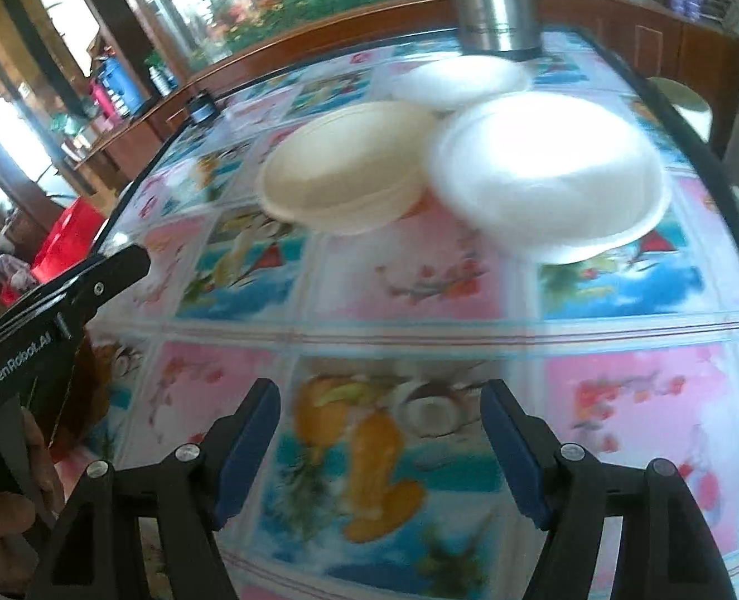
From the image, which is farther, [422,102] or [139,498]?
[422,102]

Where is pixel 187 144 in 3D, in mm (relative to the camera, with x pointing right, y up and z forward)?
(-336, 281, 519)

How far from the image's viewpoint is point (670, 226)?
17.0 centimetres

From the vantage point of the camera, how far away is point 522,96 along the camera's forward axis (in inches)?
7.85

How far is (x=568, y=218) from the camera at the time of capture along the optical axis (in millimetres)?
201

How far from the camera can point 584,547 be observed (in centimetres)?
4.1

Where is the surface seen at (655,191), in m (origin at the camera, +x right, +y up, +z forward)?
(0.160, 0.060, 0.135)

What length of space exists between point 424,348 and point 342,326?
55mm

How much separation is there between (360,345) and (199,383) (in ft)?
0.41

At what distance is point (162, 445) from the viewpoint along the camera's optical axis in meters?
0.20

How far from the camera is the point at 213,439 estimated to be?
0.08 meters

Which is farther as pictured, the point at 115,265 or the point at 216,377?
the point at 216,377

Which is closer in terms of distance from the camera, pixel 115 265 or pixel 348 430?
pixel 115 265

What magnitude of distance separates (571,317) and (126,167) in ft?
6.52

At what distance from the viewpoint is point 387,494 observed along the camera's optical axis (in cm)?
15.1

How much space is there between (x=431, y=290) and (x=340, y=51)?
0.56 meters

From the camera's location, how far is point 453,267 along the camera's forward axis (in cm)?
21.1

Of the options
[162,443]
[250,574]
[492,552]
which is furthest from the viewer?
[162,443]

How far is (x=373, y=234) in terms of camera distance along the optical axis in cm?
24.7

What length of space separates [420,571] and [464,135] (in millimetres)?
255

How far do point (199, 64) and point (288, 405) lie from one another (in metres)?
1.58

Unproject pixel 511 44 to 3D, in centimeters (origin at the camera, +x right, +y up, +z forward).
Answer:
(18.0, 32.8, 32.4)

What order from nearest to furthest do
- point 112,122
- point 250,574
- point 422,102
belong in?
point 250,574, point 422,102, point 112,122
